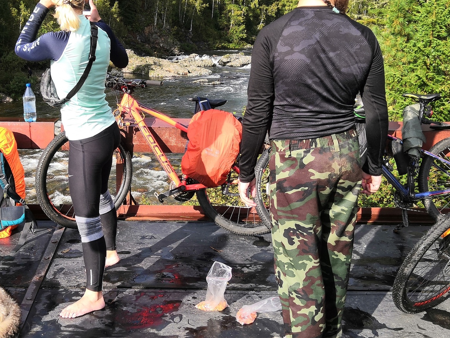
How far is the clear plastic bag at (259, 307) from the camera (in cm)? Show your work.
Edge pixels: (235, 318), (281, 304)
Actual size ~ 32.4 cm
Apparent size = sqrt((281 - 235)**2 + (318 - 304)**2) = 48 px
Focal length ~ 490 px
Distance = focal length * actual size / apparent size = 490 * 32.4 / 48 = 330.8 cm
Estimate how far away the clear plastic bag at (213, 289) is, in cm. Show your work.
Edge pixels: (223, 263), (206, 311)
Actual size ~ 35.1 cm
Apparent size = sqrt((223 - 206)**2 + (311 - 263)**2) = 51 px
Distance = focal length * actual size / apparent size = 490 * 35.1 / 51 = 337.2 cm
